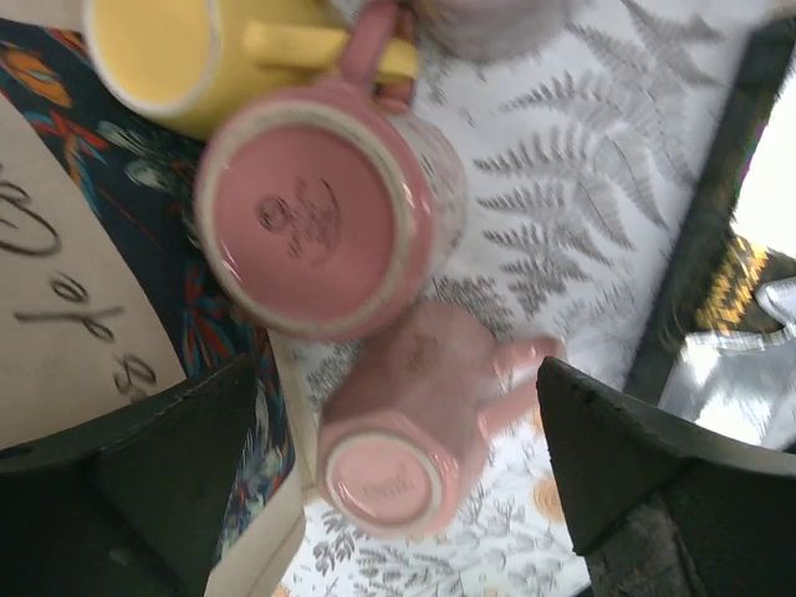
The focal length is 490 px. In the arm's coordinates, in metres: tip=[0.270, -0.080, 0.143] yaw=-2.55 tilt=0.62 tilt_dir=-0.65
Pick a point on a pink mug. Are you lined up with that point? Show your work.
Pink mug: pixel (432, 386)
Going straight down, the gripper lands at: (449, 274)
Offset right in the image ~ 0.005 m (measured in the arm's xy plane; from this camera angle, the point appears left of the landing spot)
Offset up in the image ~ -0.027 m
Image right, in the arm's axes = (cos(yaw), sin(yaw)) = (cos(-2.55), sin(-2.55)) = (-0.830, -0.558)
Image up, in the arm's axes = (-sin(yaw), cos(yaw)) = (0.558, -0.830)
Move = offset right * image right + offset up * image up = 0.005 * (-0.830, -0.558) + (-0.027) * (0.558, -0.830) = (-0.019, 0.020) m
New position = tip + move = (0.270, -0.080) + (-0.019, 0.020) = (0.251, -0.060) m
Length of the move = sqrt((-0.019)**2 + 0.020**2) = 0.028 m
Lined up (within 0.02 m)? 0.028 >= 0.02, so no
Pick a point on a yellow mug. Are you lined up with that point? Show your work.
Yellow mug: pixel (183, 62)
Going straight down, the gripper lands at: (449, 274)
Offset right in the image ~ -0.083 m
Offset up in the image ~ 0.092 m
Image right, in the arm's axes = (cos(yaw), sin(yaw)) = (cos(-2.55), sin(-2.55)) = (-0.830, -0.558)
Image up, in the arm's axes = (-sin(yaw), cos(yaw)) = (0.558, -0.830)
Move = offset right * image right + offset up * image up = -0.083 * (-0.830, -0.558) + 0.092 * (0.558, -0.830) = (0.120, -0.030) m
New position = tip + move = (0.270, -0.080) + (0.120, -0.030) = (0.390, -0.110) m
Length of the move = sqrt(0.120**2 + (-0.030)**2) = 0.124 m
Lined up (within 0.02 m)? 0.124 >= 0.02, so no
